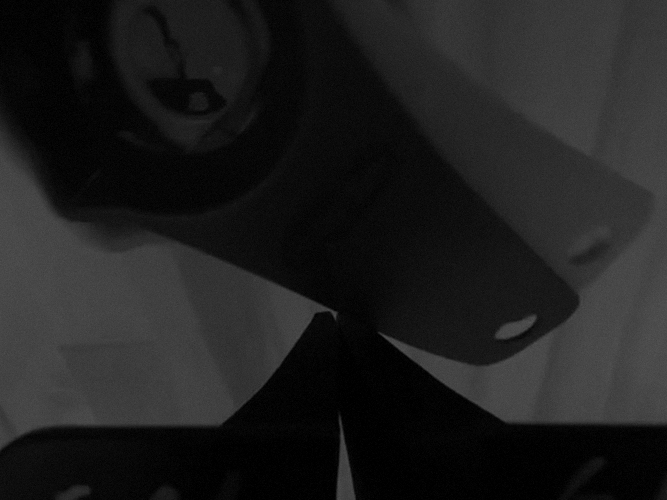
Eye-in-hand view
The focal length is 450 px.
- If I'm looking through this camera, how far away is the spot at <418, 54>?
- 2.7 inches
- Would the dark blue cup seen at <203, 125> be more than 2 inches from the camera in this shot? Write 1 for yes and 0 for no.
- 1
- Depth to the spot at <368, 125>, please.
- 2.8 inches
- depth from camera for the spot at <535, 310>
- 4.0 inches
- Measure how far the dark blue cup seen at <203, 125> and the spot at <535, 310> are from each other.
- 3.1 inches
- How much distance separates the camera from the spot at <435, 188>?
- 3.1 inches
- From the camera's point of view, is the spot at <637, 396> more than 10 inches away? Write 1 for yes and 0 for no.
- 0
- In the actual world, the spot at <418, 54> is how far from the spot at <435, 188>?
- 0.8 inches
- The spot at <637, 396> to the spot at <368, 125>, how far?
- 7.9 inches
